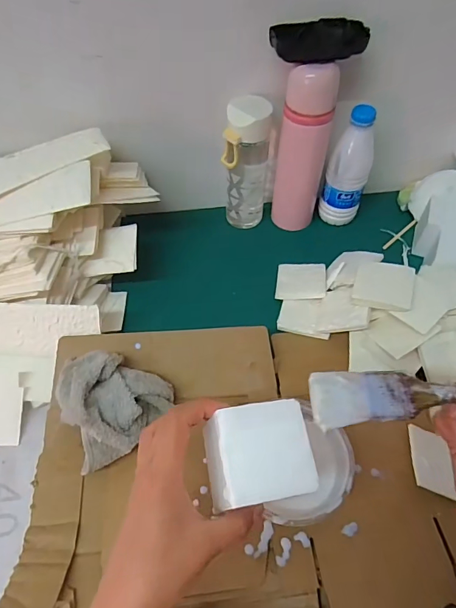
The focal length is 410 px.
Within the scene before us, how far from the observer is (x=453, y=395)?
0.299 meters

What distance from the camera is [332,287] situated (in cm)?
55.8

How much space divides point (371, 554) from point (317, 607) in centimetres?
6.8

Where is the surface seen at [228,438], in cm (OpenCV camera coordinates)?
(0.0, 9.5, 28.8)

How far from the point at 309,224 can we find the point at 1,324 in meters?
0.469

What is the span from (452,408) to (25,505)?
42.1 cm

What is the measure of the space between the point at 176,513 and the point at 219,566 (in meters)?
0.148

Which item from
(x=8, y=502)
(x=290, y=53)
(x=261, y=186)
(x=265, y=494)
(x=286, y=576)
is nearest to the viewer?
(x=265, y=494)

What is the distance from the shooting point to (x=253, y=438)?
29.1 cm

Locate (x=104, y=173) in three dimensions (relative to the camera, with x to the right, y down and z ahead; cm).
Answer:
(-15.6, -16.4, 51.3)

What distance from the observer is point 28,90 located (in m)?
0.537

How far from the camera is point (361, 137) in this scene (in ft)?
1.805

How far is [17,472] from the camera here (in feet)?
1.450

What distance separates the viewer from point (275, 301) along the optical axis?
56.5cm

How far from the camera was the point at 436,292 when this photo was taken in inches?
19.27

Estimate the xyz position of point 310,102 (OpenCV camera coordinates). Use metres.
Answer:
(0.102, -0.247, 0.500)

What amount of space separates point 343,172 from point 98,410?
451 millimetres

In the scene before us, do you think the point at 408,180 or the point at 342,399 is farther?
the point at 408,180

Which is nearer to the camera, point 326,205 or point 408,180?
point 326,205

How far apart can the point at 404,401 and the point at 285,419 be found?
0.089m

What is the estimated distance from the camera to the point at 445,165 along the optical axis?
67.6cm

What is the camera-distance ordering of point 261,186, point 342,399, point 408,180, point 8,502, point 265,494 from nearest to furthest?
point 265,494 < point 342,399 < point 8,502 < point 261,186 < point 408,180
